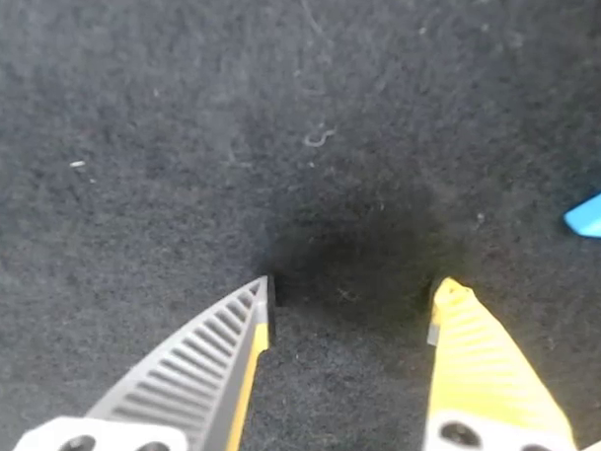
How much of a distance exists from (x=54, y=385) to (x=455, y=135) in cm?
13.6

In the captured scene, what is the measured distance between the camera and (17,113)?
90 millimetres

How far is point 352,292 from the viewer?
114 millimetres

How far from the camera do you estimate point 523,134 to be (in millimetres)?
89

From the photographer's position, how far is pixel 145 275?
0.371ft

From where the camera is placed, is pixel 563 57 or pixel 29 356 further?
pixel 29 356

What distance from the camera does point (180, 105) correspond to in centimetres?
8.8

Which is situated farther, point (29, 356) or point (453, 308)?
point (29, 356)

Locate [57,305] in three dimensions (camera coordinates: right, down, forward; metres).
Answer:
(-0.065, 0.021, 0.120)

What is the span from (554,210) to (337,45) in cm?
5.9

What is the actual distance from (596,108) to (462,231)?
3.5 cm

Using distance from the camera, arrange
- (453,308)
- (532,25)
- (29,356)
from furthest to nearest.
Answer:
(29,356)
(453,308)
(532,25)

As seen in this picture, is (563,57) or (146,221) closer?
(563,57)

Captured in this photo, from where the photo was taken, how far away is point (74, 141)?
0.305 ft

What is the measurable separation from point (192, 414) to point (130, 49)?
0.217ft

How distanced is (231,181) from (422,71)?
4.4cm

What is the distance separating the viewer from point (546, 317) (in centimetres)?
11.6

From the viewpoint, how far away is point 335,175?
9.5 centimetres

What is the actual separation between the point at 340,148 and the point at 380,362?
0.220ft

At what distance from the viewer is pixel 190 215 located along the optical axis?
0.102 metres

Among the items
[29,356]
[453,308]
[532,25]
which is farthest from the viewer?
[29,356]

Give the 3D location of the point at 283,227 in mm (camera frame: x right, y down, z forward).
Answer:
(-4, 0, 103)

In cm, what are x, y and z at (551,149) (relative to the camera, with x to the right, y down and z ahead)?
(5.0, -1.5, 9.1)
